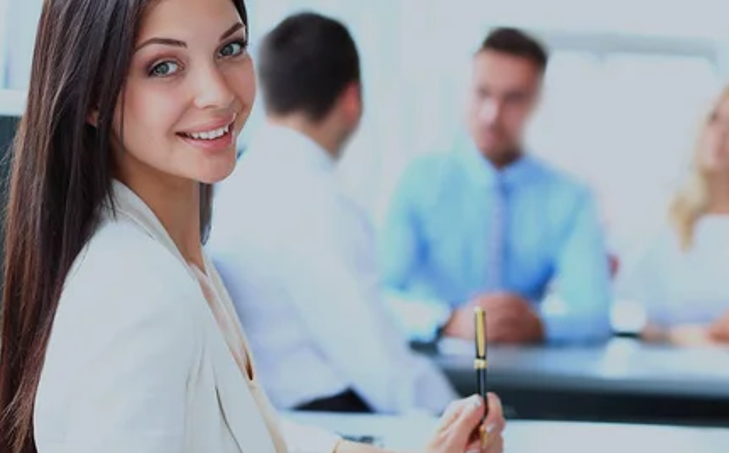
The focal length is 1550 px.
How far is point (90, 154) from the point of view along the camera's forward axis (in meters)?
1.70

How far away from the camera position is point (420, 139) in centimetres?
623

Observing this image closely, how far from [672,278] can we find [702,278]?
0.09 metres

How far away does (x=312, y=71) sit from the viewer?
11.5ft

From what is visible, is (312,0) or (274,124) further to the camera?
(312,0)

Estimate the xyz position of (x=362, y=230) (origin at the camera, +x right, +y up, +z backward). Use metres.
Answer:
(0.00, -0.01, -3.33)

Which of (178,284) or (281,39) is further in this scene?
(281,39)

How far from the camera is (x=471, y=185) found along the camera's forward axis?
16.0 ft

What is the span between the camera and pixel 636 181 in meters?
6.54

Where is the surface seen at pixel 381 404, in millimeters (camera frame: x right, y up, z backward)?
(35, -370, -3222)

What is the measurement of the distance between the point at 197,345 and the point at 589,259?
125 inches

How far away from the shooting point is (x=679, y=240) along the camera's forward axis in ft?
15.5

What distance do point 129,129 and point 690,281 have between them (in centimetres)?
328

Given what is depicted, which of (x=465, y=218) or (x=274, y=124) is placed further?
(x=465, y=218)

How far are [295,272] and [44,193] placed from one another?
1.53 meters

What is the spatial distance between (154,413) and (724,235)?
3422mm

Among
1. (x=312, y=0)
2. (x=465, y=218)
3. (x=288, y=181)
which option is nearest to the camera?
(x=288, y=181)

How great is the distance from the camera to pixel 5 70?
4.45 meters

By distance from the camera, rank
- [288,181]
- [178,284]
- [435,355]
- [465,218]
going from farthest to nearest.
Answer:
[465,218] > [435,355] > [288,181] > [178,284]

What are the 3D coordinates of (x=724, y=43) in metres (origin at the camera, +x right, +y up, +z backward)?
(1.55, 0.79, -6.63)

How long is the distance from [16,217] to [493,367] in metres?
2.35

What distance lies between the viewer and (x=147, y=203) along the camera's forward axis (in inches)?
70.0

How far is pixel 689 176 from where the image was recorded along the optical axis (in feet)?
15.6
